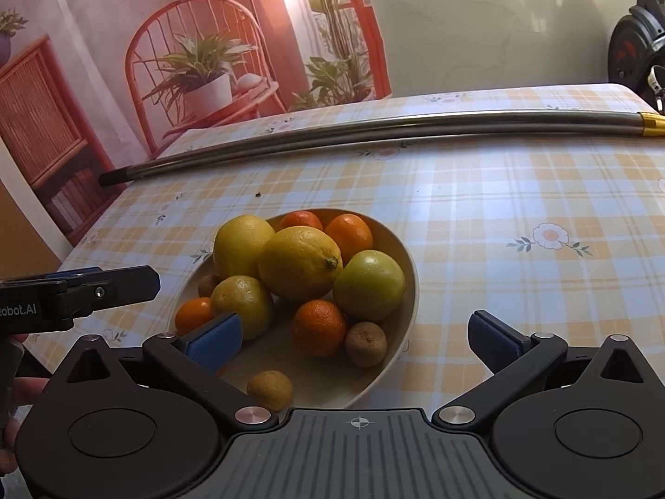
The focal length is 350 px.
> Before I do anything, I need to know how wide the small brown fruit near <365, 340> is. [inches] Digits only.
1
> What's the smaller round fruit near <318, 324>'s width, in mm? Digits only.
34
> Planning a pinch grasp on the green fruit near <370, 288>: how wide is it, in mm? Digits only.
41
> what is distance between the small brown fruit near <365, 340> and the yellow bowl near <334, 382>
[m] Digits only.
0.04
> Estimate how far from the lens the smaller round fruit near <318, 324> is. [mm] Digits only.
205
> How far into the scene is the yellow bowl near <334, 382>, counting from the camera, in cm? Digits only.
20
